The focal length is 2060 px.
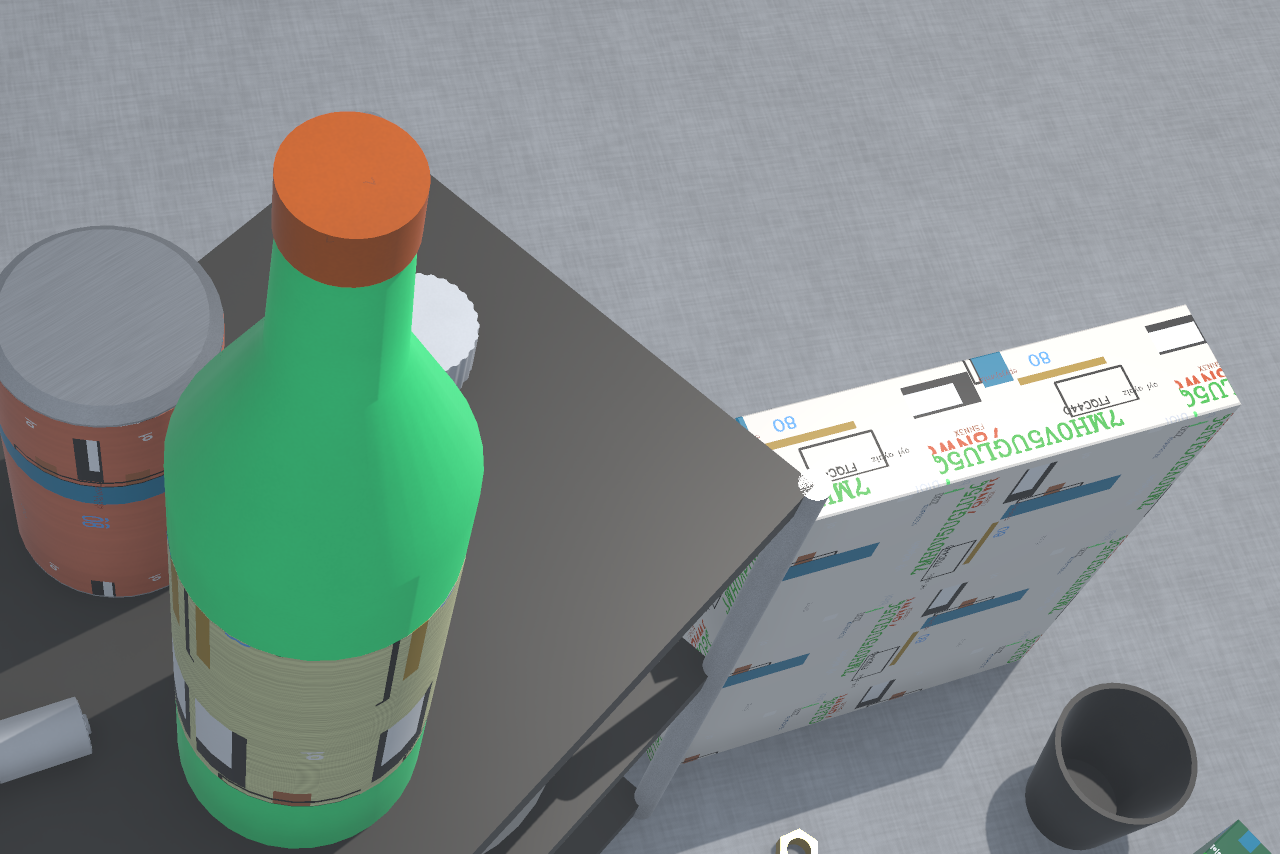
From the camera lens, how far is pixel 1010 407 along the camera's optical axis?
85.0 cm

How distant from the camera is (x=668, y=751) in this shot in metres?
0.951

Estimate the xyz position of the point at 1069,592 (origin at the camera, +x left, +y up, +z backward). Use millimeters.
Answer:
(-215, -83, -1031)

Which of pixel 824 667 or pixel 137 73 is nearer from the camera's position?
pixel 824 667

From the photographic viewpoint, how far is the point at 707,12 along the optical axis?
4.256ft

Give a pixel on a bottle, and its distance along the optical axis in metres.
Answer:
[319, 507], 0.459 metres

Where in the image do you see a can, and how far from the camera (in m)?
[99, 397], 0.563 m

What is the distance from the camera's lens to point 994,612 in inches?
39.90

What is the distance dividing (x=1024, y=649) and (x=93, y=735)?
589mm

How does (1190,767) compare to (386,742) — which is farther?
(1190,767)

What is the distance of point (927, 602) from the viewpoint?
0.958m

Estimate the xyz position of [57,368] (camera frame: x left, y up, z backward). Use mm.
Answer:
(160, 16, -565)

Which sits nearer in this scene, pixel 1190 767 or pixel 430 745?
pixel 430 745

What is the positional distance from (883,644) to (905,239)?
0.330 m

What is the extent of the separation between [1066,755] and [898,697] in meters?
0.092

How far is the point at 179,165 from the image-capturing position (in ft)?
3.846

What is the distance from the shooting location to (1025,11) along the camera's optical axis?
1.345m

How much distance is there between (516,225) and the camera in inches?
46.97

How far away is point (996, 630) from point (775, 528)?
0.354 m
